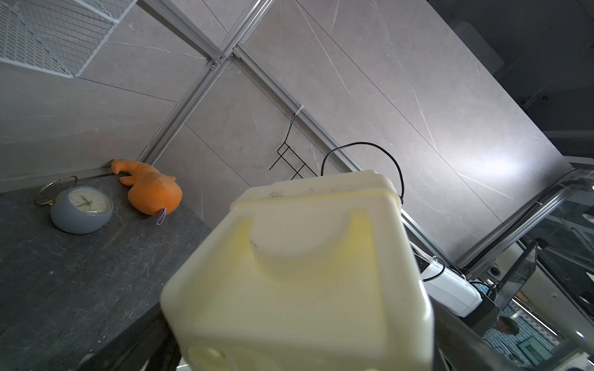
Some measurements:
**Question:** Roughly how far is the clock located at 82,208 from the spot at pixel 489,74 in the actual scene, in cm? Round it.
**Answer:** ~104 cm

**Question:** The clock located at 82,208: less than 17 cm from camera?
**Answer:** no

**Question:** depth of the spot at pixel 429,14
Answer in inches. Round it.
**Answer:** ~23 in

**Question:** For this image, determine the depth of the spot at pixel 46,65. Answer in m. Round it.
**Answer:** ~0.22 m

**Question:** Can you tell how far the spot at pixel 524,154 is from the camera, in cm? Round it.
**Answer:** ~63 cm

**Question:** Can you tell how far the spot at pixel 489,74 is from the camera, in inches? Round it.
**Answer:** ~24 in

